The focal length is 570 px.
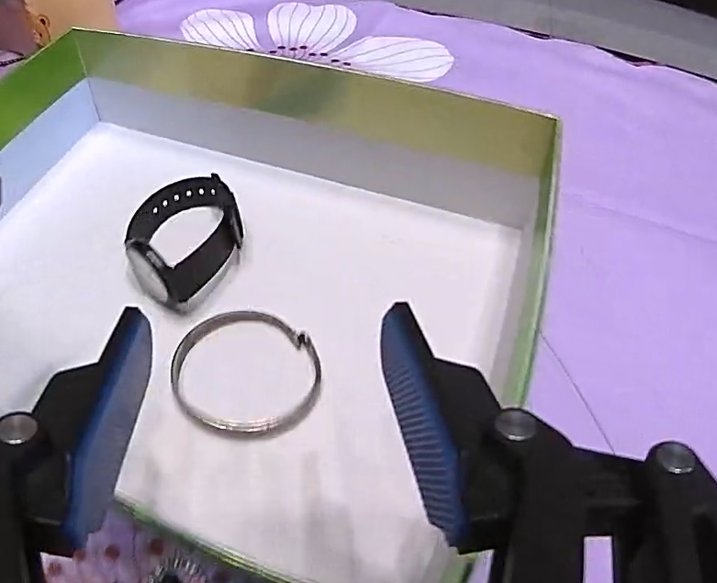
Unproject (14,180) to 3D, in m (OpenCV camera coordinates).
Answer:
(-0.194, -0.057, 0.273)

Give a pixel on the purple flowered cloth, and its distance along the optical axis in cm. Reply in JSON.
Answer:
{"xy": [689, 221], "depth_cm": 29.8}

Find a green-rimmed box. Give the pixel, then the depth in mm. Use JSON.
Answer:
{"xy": [322, 92], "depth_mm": 258}

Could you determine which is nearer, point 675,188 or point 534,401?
point 534,401

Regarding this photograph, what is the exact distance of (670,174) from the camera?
32.1 cm

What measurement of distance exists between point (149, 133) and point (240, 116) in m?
0.075

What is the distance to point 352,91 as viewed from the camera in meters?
0.252

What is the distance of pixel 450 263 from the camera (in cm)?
27.2

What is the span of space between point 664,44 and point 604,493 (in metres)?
1.651

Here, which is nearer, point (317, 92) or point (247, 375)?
point (247, 375)

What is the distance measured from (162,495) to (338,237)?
5.85 inches

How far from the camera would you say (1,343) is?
0.229 m

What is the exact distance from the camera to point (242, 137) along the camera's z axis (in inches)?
11.68

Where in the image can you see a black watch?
(184, 239)

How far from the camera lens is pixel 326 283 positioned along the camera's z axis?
0.263 metres

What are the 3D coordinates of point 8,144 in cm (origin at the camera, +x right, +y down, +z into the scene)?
(-19.1, -7.5, 26.0)

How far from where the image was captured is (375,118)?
26.0 cm

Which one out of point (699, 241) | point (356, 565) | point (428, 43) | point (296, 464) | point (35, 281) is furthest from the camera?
point (428, 43)

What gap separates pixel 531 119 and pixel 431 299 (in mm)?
92

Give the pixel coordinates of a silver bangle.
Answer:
(249,374)

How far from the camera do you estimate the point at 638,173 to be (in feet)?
1.054
